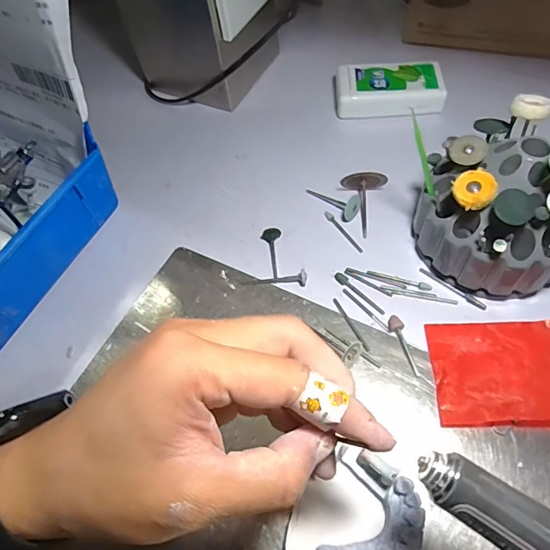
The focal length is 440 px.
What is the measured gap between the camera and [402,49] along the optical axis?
460 mm

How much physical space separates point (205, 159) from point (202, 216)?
65mm

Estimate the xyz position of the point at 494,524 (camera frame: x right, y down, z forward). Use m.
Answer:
(0.077, 0.087, 0.153)

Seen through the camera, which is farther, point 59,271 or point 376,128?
point 376,128

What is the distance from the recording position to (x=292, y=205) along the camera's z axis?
0.354 m

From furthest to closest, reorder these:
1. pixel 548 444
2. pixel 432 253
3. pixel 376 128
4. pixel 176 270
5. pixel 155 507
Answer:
pixel 376 128, pixel 176 270, pixel 432 253, pixel 548 444, pixel 155 507

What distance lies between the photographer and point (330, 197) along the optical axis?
13.96 inches

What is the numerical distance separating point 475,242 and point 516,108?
0.263 ft

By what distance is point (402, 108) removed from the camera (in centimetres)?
37.7

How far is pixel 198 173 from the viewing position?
37.9cm

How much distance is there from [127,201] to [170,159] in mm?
56

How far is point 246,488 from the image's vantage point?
0.506 feet

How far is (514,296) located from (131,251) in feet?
0.913

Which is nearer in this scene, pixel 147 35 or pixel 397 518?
pixel 397 518

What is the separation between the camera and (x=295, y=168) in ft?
1.234

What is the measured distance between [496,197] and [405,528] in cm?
17.9

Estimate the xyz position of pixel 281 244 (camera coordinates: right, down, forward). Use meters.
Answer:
(0.005, -0.023, 0.333)

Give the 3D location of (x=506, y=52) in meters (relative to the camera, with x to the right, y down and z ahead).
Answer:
(0.228, -0.219, 0.431)

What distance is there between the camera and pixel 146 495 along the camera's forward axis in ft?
0.491

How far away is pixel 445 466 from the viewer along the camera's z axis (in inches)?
6.26

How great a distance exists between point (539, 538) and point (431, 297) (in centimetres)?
17.0

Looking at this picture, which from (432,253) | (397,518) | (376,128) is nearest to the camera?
(397,518)

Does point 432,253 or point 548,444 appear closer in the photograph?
point 548,444
